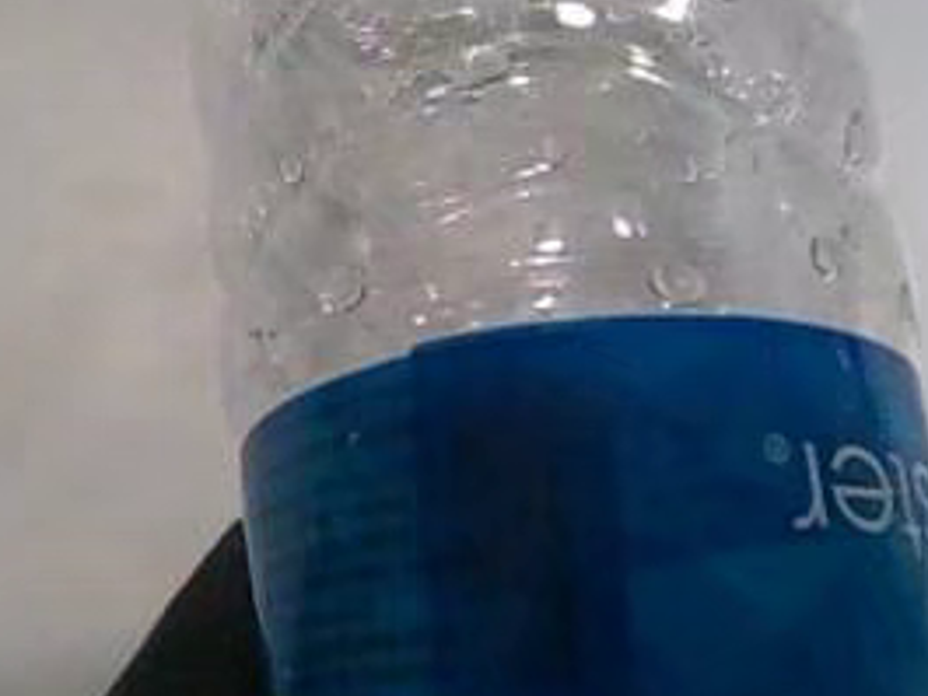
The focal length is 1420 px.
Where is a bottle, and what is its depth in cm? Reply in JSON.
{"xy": [558, 498], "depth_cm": 6.8}
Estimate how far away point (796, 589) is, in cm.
6.9
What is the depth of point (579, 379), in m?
0.069
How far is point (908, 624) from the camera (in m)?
0.072
